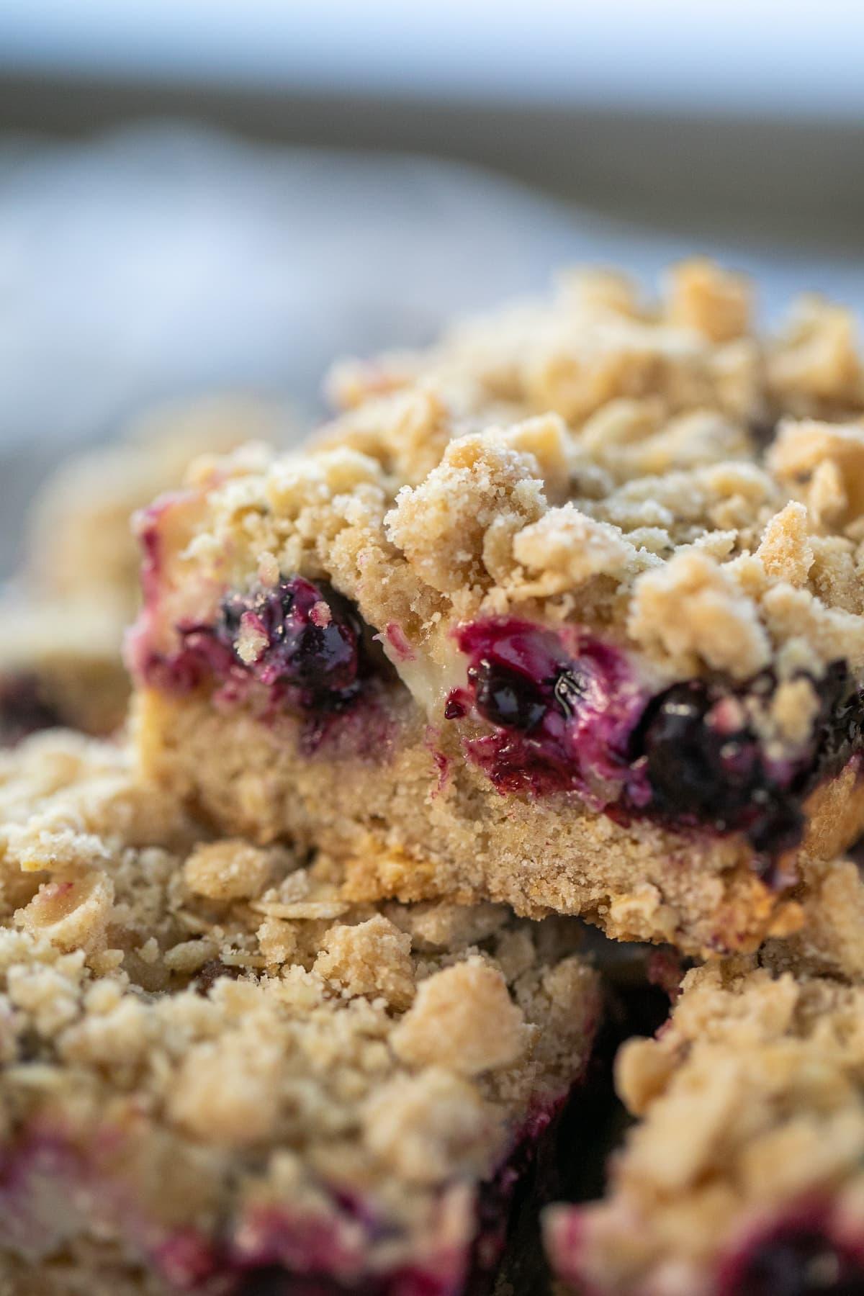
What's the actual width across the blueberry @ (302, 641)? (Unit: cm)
Just about 1.2 cm.
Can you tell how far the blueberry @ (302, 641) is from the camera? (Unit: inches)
Maybe 5.3 in.
